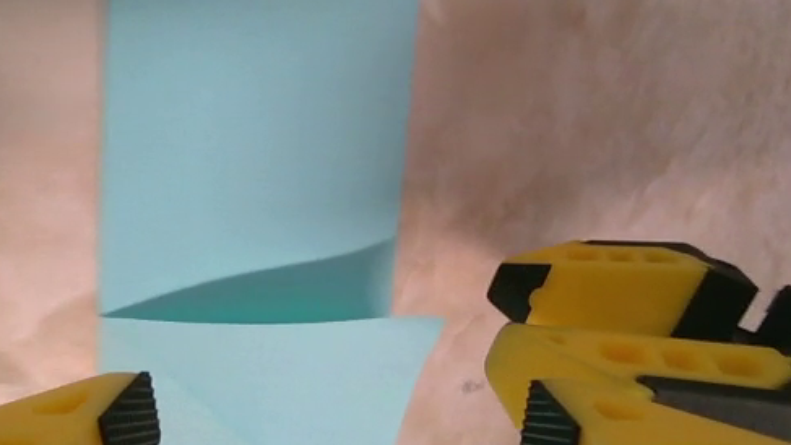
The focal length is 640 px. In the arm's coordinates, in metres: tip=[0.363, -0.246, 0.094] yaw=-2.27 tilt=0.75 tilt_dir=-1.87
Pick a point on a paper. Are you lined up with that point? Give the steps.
Paper: pixel (260, 47)
Where the gripper would land if lowered straight down: (123, 269)
Gap right in the picture ≈ 0.039 m
Gap up in the picture ≈ 0.052 m
Picture right, in the arm's axes = (cos(yaw), sin(yaw)) = (cos(-2.27), sin(-2.27)) = (-0.644, -0.765)
Picture up, in the arm's axes = (-sin(yaw), cos(yaw)) = (0.765, -0.644)
Move = gap right · picture right + gap up · picture up = 0.039 · (-0.644, -0.765) + 0.052 · (0.765, -0.644) = (0.015, -0.063) m
Goal = tip + move = (0.363, -0.246) + (0.015, -0.063) = (0.378, -0.309) m
Length of the move = √(0.015² + (-0.063)²) = 0.065 m
Lined up (within 0.02 m)? 0.065 ≥ 0.02, so no
